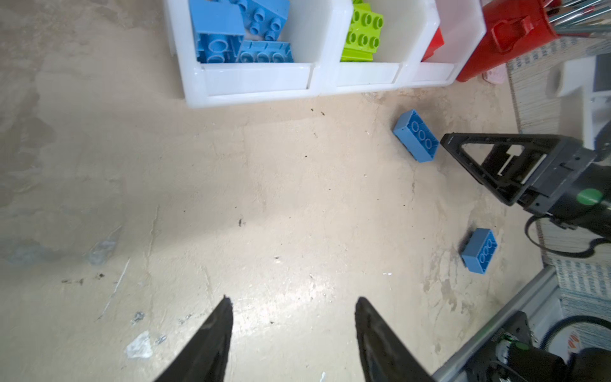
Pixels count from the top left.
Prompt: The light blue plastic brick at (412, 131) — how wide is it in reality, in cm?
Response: 4.2 centimeters

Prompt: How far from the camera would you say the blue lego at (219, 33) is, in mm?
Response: 135 millimeters

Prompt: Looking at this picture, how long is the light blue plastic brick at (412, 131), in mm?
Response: 71 millimeters

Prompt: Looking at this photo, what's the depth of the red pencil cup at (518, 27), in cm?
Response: 28.9 centimeters

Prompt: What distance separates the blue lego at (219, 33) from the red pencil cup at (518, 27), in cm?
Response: 40.0 centimeters

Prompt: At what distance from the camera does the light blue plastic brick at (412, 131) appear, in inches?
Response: 11.1 inches

